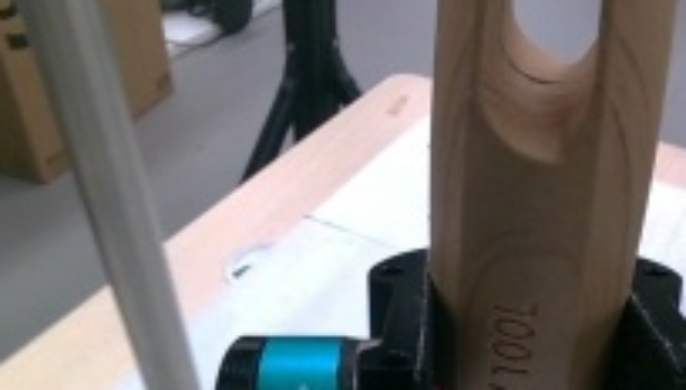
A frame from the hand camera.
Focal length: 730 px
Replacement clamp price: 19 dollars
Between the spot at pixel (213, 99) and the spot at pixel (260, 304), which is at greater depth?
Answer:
Comparing the spot at pixel (213, 99) with the spot at pixel (260, 304), the object at greater depth is the spot at pixel (213, 99).
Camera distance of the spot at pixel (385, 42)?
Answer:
Along the camera's viewing axis, the spot at pixel (385, 42) is 237.9 cm out.
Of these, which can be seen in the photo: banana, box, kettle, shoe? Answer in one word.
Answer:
Box
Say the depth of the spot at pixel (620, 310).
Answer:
The spot at pixel (620, 310) has a depth from the camera of 8.7 cm.
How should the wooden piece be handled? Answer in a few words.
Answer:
Grip it firmly by its sides.
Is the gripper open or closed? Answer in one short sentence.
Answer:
It looks partly open, with its jaws on either side of the wooden piece.
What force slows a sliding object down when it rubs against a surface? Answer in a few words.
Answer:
Friction
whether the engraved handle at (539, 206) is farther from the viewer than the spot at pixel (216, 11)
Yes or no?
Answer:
No
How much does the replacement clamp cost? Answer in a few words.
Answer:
19 dollars
